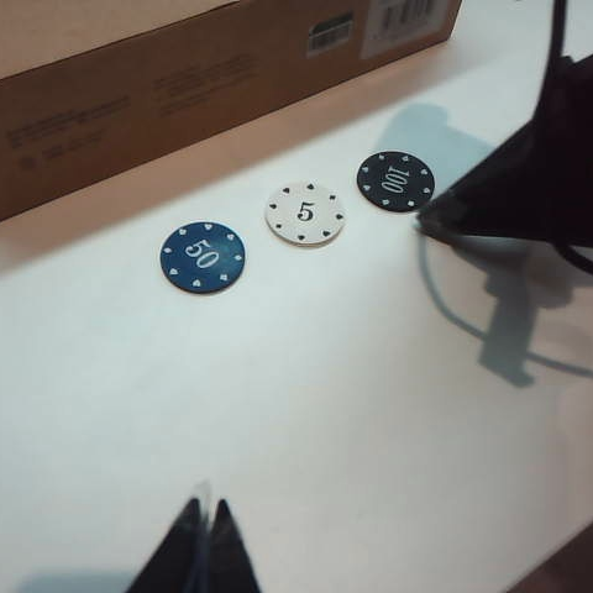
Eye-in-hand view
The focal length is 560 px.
Relative to my gripper, is the white chip at pixel (305, 215) on the left or the right? Return JSON. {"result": "right"}
How far into the scene is the white chip at pixel (305, 215), counting from the camera (inches)? Return JSON. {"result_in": 10.5}
What is the projected distance from the fingertips to the black chip at pixel (393, 179) along the approach direction (inches)? Return JSON. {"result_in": 8.3}
lateral/vertical alignment correction for the box at pixel (33, 99)
(in inches) Return JSON. Count left and down as positive. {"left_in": 3.3, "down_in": -1.6}
Am I to the right of the black chip at pixel (393, 179), meaning I should slide left? Return JSON. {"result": false}
